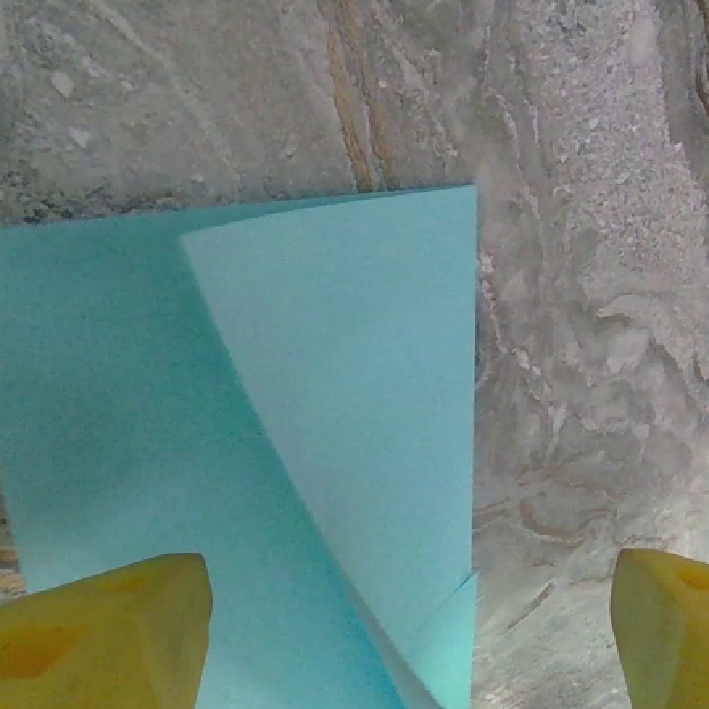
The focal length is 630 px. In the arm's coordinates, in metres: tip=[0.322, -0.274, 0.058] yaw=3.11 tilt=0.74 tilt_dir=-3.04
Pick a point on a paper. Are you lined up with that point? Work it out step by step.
Paper: at (139, 443)
Where the gripper would land if lowered vertically: (271, 480)
Gap right in the picture: about -0.023 m
Gap up in the picture: about 0.016 m
Picture right, in the arm's axes = (cos(yaw), sin(yaw)) = (cos(3.11), sin(3.11)) = (-1.000, 0.032)
Picture up, in the arm's axes = (-sin(yaw), cos(yaw)) = (-0.032, -1.000)
Move = gap right * picture right + gap up * picture up = -0.023 * (-1.000, 0.032) + 0.016 * (-0.032, -1.000) = (0.022, -0.017) m
Target = tip + move = (0.322, -0.274) + (0.022, -0.017) = (0.344, -0.291) m
Length of the move = sqrt(0.022^2 + (-0.017)^2) = 0.028 m
Lined up (within 0.02 m)? 0.028 >= 0.02, so no
